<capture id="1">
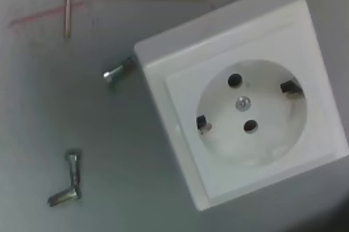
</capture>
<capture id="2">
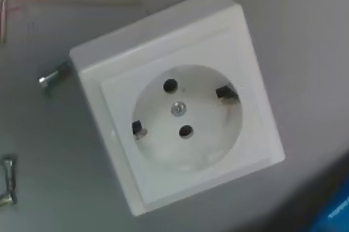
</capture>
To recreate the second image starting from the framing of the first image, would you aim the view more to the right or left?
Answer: right
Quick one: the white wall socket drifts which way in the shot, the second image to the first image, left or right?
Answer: right
